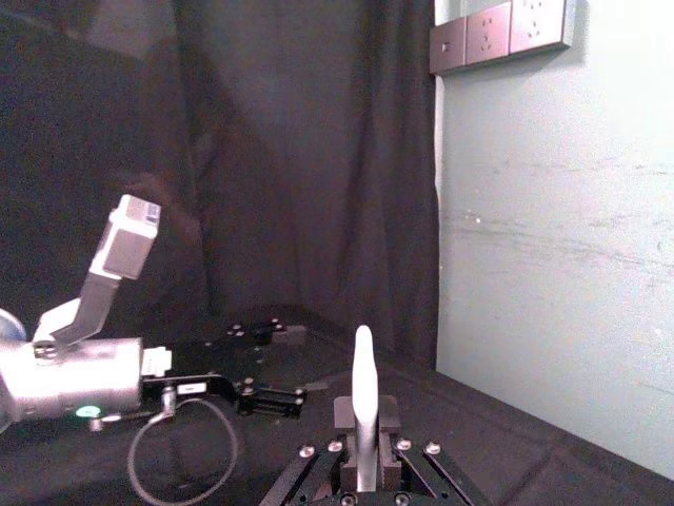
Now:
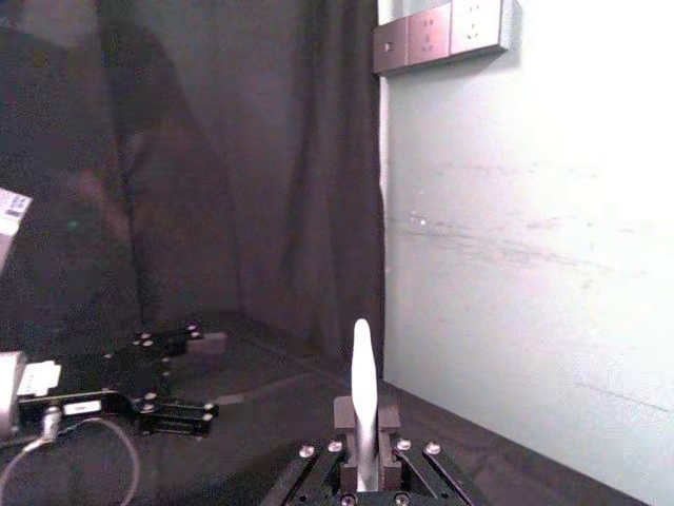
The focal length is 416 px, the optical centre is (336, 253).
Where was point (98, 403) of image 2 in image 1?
[204, 385]
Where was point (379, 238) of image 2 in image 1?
[434, 236]
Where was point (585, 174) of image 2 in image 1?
[653, 172]
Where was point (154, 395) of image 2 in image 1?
[252, 380]
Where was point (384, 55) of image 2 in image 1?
[441, 55]
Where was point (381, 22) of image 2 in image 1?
[438, 23]
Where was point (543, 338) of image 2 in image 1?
[605, 338]
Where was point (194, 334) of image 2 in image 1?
[278, 326]
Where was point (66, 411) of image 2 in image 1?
[179, 391]
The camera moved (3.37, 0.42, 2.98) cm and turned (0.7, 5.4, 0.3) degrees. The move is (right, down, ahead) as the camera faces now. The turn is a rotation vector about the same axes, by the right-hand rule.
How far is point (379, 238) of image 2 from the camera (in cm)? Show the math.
In image 1: (434, 236)
Lens distortion: small
Corrected for the turn = (434, 236) rotated by (-0.7, -5.4, -0.3) degrees = (393, 241)
Disparity in x = 393 - 379 = 14 px
Pixels from centre = 393 - 336 = 57 px
Depth = (focal length · move right - pixels from centre · move ahead) / disparity = (416 · 3.37 - 57 · 2.98) / 14 = (1401.92 - 169.86) / 14 = 1232.06 / 14 = 88.0 cm
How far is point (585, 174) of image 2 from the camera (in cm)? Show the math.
In image 1: (653, 172)
Lens distortion: small
Corrected for the turn = (653, 172) rotated by (-0.7, -5.4, -0.3) degrees = (594, 181)
Disparity in x = 594 - 585 = 9 px, too small to triangulate
Depth ≈ 61.6 cm
